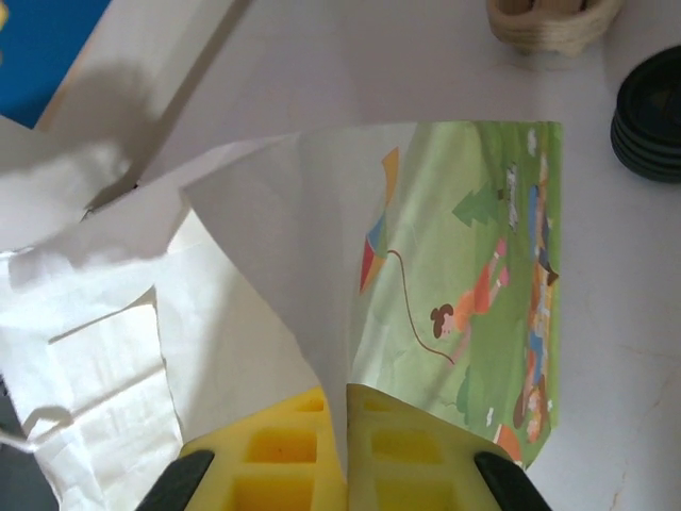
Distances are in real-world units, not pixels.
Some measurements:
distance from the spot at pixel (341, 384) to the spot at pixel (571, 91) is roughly 41 cm
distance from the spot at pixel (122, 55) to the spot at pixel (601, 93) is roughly 62 cm
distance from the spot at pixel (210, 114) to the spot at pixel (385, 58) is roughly 27 cm
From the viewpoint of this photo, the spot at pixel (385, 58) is 49 cm away.
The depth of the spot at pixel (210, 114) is 61 cm.
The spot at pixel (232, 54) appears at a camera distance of 62 cm.
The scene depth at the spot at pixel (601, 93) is 37 cm.
